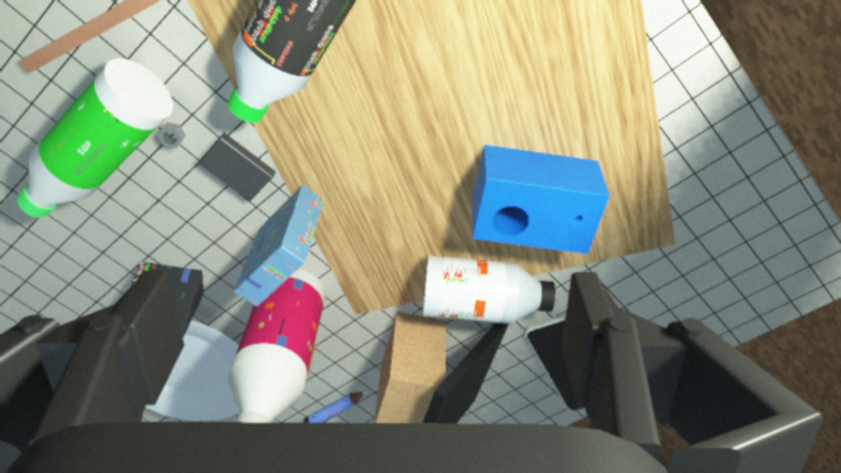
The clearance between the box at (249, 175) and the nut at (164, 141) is 22 mm.
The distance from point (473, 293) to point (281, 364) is 185 mm.
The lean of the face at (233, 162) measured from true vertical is 90 deg.
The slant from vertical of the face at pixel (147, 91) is 0 deg.
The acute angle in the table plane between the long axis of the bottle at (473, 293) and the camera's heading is 89 deg.
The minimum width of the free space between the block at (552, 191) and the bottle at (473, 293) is 50 mm.
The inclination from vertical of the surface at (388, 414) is 90 deg.
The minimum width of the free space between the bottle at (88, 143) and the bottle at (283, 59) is 53 mm.
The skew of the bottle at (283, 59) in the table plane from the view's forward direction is 30 deg.
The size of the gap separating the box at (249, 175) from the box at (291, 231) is 26 mm.
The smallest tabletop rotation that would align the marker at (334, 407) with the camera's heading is 47 deg.
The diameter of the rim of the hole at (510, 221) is 31 mm.
